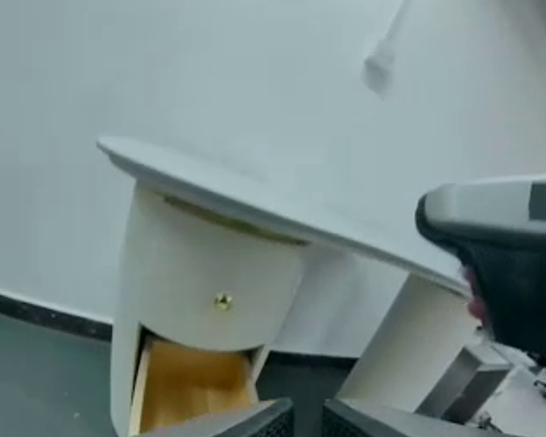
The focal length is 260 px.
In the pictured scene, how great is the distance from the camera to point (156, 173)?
0.28 m

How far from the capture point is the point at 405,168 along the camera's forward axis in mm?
992

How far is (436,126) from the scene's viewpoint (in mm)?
977

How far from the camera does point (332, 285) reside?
3.526ft

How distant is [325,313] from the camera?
1112mm

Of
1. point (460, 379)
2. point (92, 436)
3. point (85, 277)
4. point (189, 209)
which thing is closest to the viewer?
point (189, 209)

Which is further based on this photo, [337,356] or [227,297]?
[337,356]

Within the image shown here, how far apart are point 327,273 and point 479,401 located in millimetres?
1478

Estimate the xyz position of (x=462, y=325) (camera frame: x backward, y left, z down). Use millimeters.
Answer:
(-594, -547, 291)

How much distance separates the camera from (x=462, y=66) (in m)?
0.93

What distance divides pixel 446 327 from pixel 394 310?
7.27 inches

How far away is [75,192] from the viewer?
732mm

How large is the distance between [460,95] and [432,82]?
0.584ft

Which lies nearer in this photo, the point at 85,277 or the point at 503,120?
the point at 85,277

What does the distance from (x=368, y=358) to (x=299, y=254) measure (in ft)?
1.99

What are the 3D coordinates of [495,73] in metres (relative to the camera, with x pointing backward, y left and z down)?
(-0.974, -1.030, -0.768)

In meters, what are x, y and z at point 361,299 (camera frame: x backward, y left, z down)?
(-1.135, -0.418, 0.375)

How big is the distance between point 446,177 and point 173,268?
118.7 centimetres

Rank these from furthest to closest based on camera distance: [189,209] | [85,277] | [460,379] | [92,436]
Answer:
[460,379] → [85,277] → [92,436] → [189,209]

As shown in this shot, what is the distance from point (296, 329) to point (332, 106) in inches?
36.14

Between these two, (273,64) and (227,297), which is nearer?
(227,297)

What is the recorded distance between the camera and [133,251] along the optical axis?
409 millimetres

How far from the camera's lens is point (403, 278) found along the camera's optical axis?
1.15 meters
